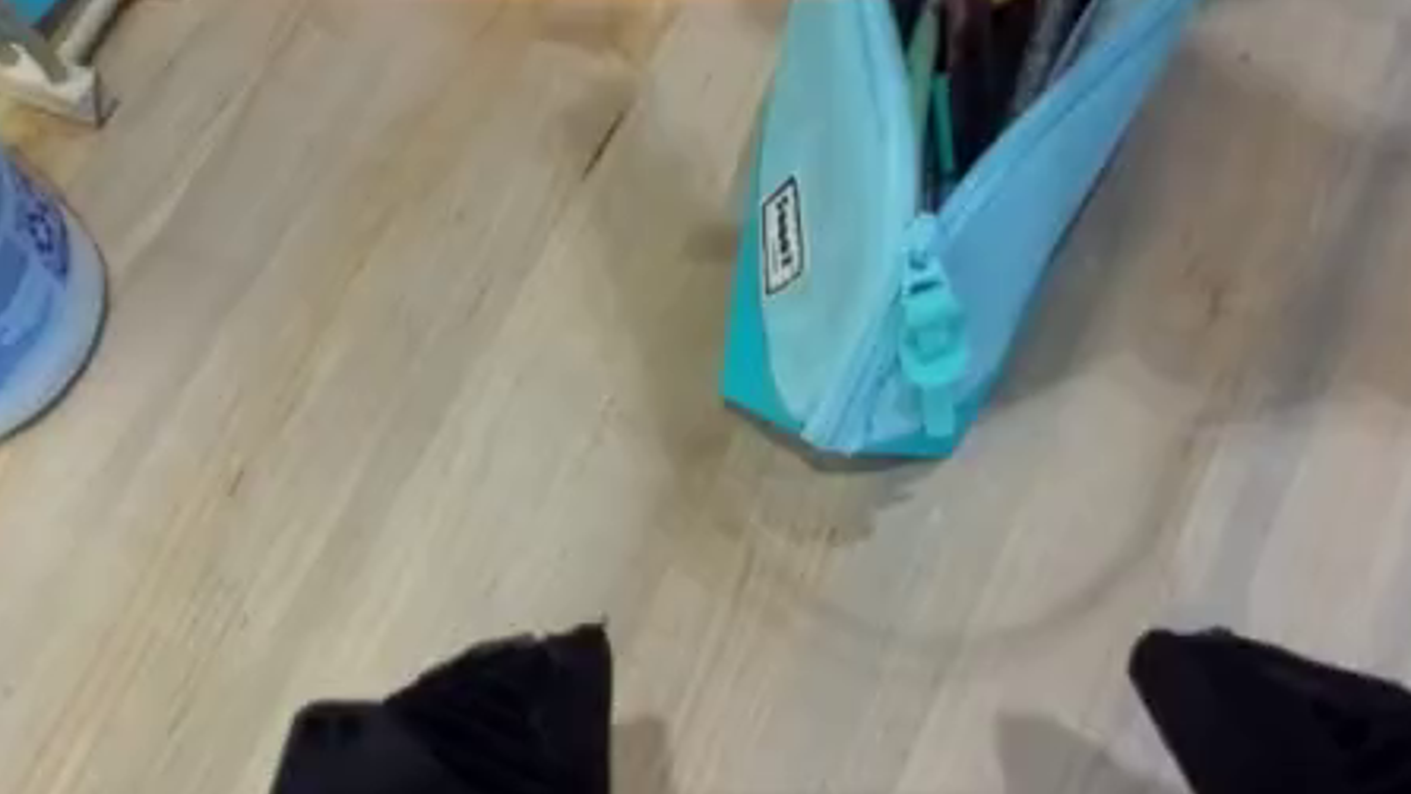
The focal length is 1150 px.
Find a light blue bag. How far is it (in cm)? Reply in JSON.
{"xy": [887, 289], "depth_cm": 29.5}
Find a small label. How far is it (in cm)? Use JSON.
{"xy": [783, 232], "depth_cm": 34.2}
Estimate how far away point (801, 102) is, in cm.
33.9
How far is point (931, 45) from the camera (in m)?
0.363
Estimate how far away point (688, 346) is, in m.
0.386
